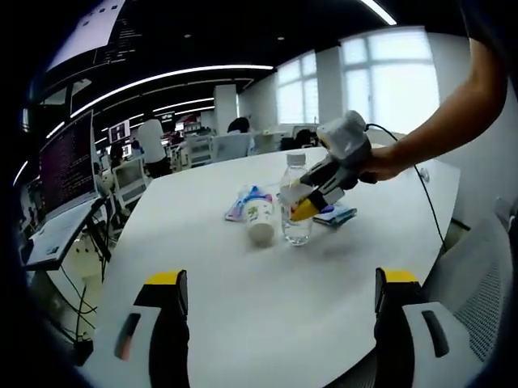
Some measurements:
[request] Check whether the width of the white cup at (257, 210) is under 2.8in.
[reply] yes
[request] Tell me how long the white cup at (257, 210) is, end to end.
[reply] It comes to about 0.096m.
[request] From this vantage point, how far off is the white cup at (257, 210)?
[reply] It's roughly 0.351m from the lens.
